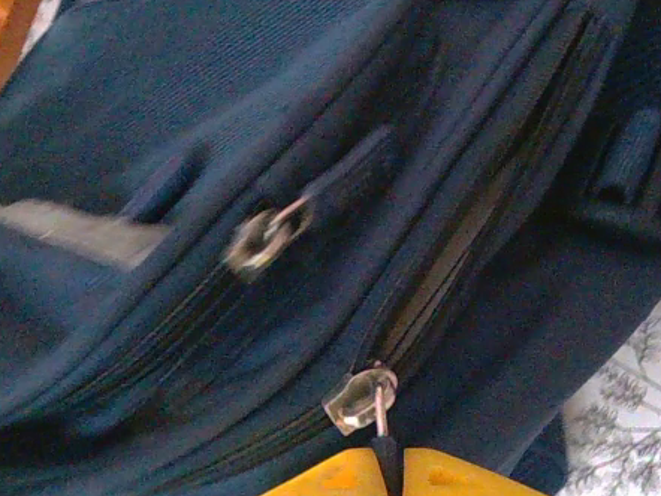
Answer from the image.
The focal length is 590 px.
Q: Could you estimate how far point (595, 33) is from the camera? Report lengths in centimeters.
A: About 12.1 cm.
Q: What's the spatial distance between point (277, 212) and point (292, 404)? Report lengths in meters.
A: About 0.036 m.
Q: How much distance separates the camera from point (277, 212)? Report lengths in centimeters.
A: About 11.1 cm.
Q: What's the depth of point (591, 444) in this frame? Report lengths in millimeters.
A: About 206 mm.
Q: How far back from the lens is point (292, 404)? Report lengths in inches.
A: About 4.3 in.
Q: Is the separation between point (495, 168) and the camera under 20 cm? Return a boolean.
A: True
